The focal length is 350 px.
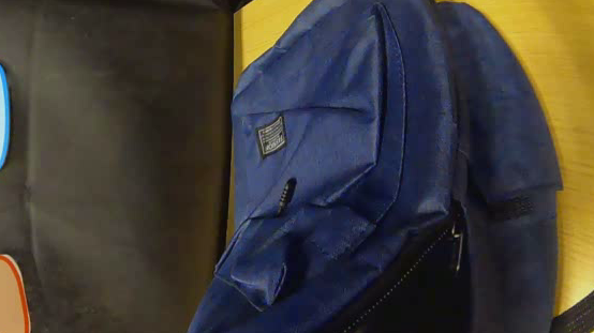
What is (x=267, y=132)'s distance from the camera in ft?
1.164

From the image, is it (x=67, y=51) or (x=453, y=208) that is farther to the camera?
(x=67, y=51)

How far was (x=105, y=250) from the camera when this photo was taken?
0.407 meters

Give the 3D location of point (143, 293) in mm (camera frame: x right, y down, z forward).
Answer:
(-222, 216, 438)

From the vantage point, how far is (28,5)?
34.5 cm

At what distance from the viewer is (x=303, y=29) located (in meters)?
0.317

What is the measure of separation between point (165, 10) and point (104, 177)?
0.322 m

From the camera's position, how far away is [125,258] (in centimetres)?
42.4

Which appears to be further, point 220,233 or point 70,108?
point 220,233

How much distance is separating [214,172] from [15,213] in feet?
0.992

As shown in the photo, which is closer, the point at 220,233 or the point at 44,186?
the point at 44,186

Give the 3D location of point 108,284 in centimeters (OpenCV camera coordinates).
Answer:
(-26.3, 19.1, 40.7)

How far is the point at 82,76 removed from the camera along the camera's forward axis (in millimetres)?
395

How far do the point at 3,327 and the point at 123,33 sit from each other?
52.9cm

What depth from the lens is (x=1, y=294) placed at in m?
0.298

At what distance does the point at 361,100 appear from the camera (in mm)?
237

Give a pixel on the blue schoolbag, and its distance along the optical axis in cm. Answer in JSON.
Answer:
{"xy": [371, 179], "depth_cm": 21.1}

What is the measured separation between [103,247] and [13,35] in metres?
0.388
